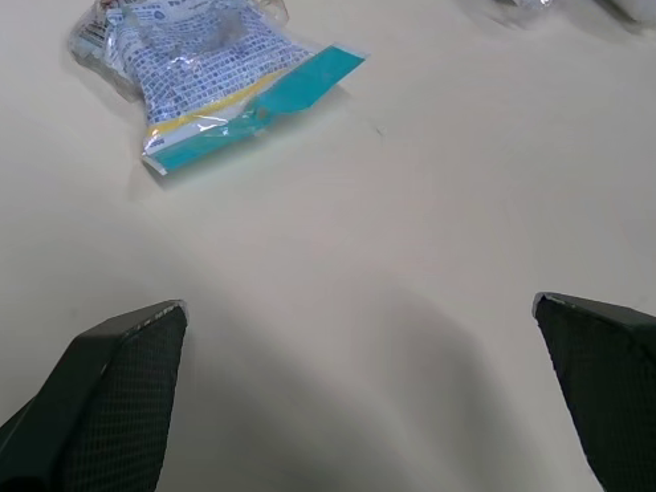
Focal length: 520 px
**Question:** Tell me the distance between the camera and the surface at (108, 194). Answer in cm. Return JSON.
**Answer:** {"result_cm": 14.7}

**Question:** Based on this photo, what's the distance between the surface at (363, 346) and the surface at (321, 145)? Answer in cm. Return JSON.
**Answer:** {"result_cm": 7.5}

**Question:** Checking: how far is the surface at (69, 426) from the surface at (108, 194)? Answer in cm. Return JSON.
**Answer:** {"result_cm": 10.1}

**Question:** Where along the depth axis is the surface at (321, 145), counting from the camera? Answer in cm. Return JSON.
**Answer:** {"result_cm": 17.5}

